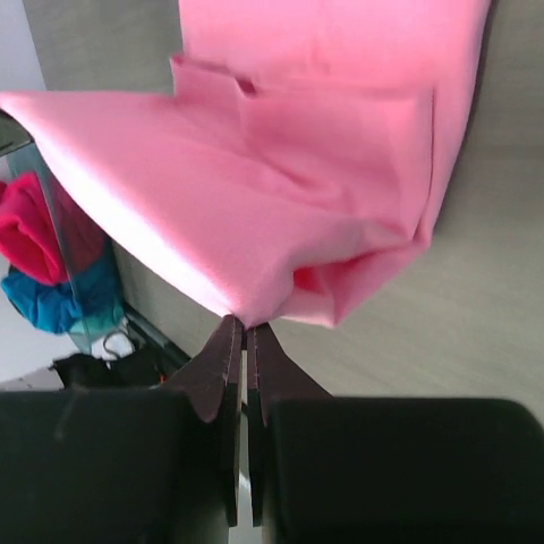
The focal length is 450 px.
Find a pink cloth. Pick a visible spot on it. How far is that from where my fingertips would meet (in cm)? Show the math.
Where the fingertips would meet: pixel (246, 325), depth ≈ 14.9 cm
Pink cloth: pixel (294, 129), depth ≈ 25.2 cm
Forward = object depth - fingertip depth = 25.2 - 14.9 = 10.3 cm
Right of the fingertips ≈ 2.5 cm
Down from the fingertips ≈ -9.9 cm
Straight-line distance = sqrt(forward^2 + right^2 + down^2) = sqrt(10.3^2 + 2.5^2 + (-9.9)^2) = 14.5 cm
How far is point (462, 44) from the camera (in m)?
0.174
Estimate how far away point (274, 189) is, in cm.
22.3
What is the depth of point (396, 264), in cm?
20.9
